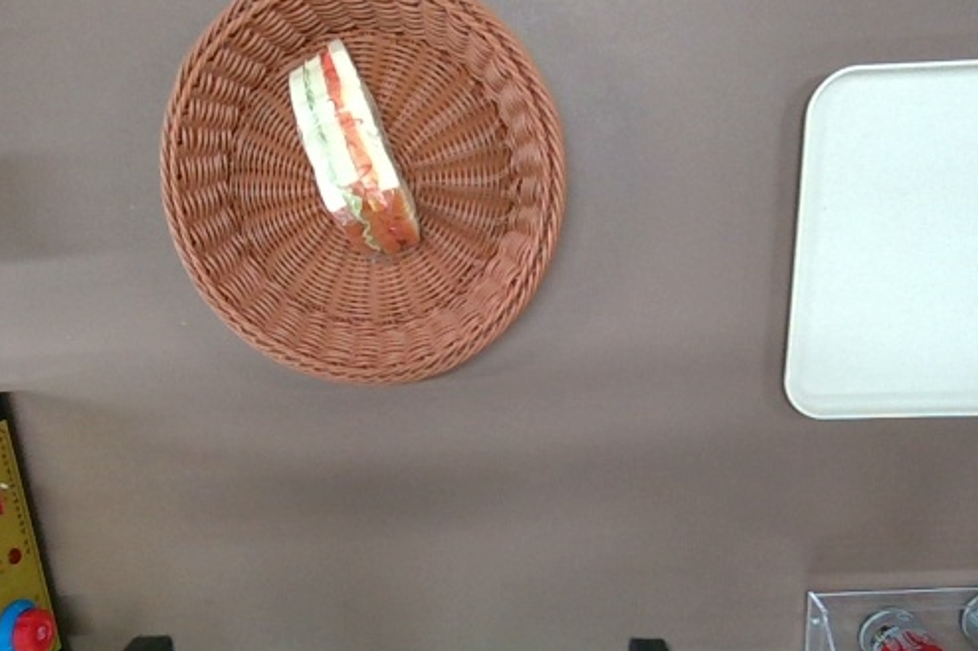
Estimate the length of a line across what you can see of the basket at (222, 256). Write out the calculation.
True size ≈ 29.2 cm
Edge pixels: (161, 171), (565, 171)
Size in the image = 565 - 161 = 404 px
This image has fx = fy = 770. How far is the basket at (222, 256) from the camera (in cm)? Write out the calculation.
Depth = focal length · true size / size in the image = 770 · 29.2 / 404 = 55.7 cm
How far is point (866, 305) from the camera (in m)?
0.602
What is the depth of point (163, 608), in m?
0.729
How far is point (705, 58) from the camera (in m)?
0.563
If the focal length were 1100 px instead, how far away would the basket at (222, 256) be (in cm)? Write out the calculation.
Depth = focal length · true size / size in the image = 1100 · 29.2 / 404 = 79.5 cm
